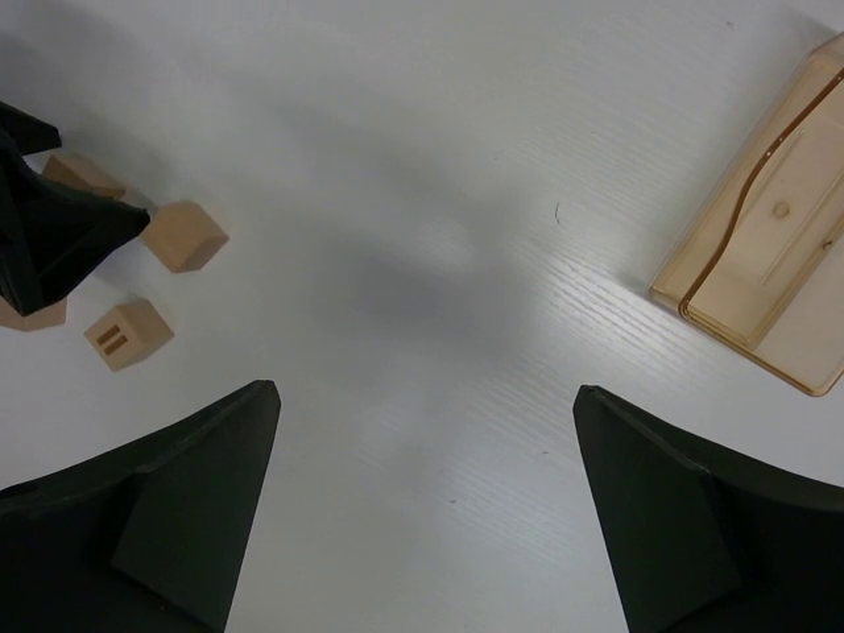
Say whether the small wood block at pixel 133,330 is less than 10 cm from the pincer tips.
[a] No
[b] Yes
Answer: [a] No
